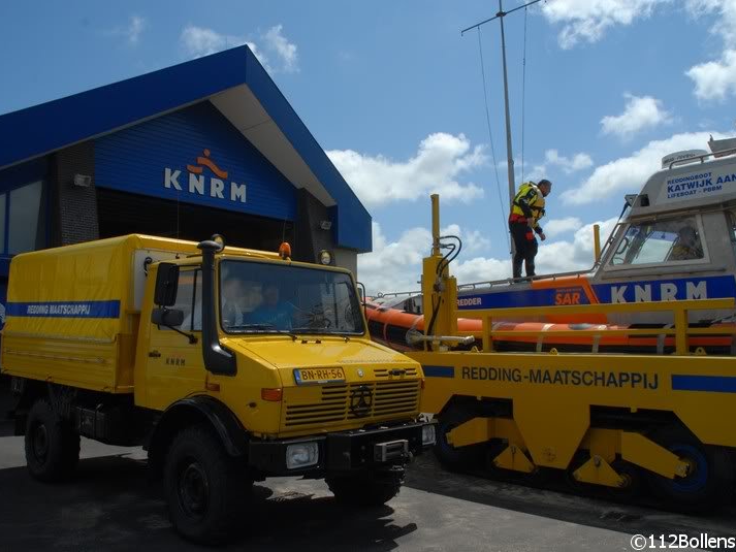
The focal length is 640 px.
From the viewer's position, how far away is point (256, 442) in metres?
4.63

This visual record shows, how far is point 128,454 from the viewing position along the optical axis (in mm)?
8791

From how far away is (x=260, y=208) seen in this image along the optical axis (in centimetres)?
1827

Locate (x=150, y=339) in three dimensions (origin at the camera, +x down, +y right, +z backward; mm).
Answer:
(584, -1988, -5829)

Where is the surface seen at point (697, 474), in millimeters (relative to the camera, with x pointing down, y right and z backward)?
(1757, 2919, -5602)

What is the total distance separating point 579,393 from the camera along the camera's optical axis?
20.4ft

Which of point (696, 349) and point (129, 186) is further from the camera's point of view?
point (129, 186)

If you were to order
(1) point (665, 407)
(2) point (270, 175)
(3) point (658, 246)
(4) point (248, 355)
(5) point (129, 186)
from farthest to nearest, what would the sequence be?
(2) point (270, 175) > (5) point (129, 186) > (3) point (658, 246) > (1) point (665, 407) > (4) point (248, 355)

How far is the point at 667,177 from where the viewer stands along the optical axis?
7.29 meters

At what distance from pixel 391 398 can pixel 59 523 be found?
311cm

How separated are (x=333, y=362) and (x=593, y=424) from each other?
118 inches

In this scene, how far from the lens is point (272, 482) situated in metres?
7.10

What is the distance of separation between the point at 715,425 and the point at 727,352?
3.58 ft

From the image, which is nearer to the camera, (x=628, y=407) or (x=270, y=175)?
(x=628, y=407)

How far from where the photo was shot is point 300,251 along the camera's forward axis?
19.3 meters

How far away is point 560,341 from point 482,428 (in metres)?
1.31

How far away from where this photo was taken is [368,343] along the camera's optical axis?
19.7ft

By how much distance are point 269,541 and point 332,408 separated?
3.91ft

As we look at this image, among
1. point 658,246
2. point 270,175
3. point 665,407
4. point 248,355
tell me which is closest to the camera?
point 248,355

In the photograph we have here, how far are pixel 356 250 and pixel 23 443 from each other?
40.0 feet

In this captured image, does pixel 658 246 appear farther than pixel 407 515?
Yes

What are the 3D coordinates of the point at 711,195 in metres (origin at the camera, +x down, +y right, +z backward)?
(-0.88, 3.75, -6.90)

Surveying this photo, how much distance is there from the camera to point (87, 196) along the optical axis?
565 inches
